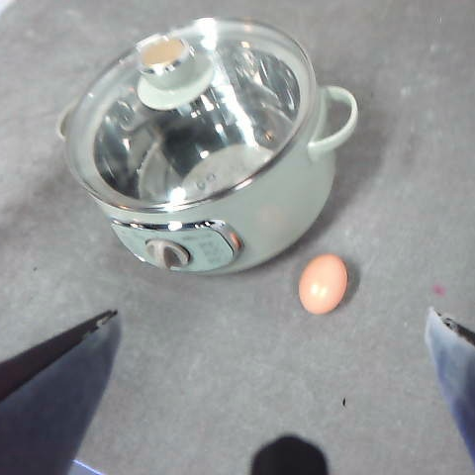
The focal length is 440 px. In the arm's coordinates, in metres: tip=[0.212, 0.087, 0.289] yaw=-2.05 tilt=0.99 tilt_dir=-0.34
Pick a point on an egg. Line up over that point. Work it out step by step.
Egg: at (323, 285)
Spot straight below the gripper: (347, 462)
Error right in the image ≈ -0.009 m
Error up in the image ≈ 0.136 m
Image right, in the arm's axes = (cos(yaw), sin(yaw)) = (cos(-2.05), sin(-2.05)) = (-0.461, -0.887)
Image up, in the arm's axes = (-sin(yaw), cos(yaw)) = (0.887, -0.461)
Move = error right × image right + error up × image up = -0.009 × (-0.461, -0.887) + 0.136 × (0.887, -0.461) = (0.125, -0.055) m
New position = tip + move = (0.212, 0.087) + (0.125, -0.055) = (0.337, 0.032) m
Distance to move = √(0.125² + (-0.055)²) = 0.137 m
Lined up to begin with (within 0.02 m)? 0.137 ≥ 0.02, so no
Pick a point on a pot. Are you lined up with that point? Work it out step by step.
Pot: at (219, 168)
Spot straight below the gripper: (347, 462)
Error right in the image ≈ -0.123 m
Error up in the image ≈ 0.299 m
Image right, in the arm's axes = (cos(yaw), sin(yaw)) = (cos(-2.05), sin(-2.05)) = (-0.461, -0.887)
Image up, in the arm's axes = (-sin(yaw), cos(yaw)) = (0.887, -0.461)
Move = error right × image right + error up × image up = -0.123 × (-0.461, -0.887) + 0.299 × (0.887, -0.461) = (0.322, -0.029) m
New position = tip + move = (0.212, 0.087) + (0.322, -0.029) = (0.534, 0.058) m
Distance to move = √(0.322² + (-0.029)²) = 0.323 m
Lined up (within 0.02 m)? 0.323 ≥ 0.02, so no
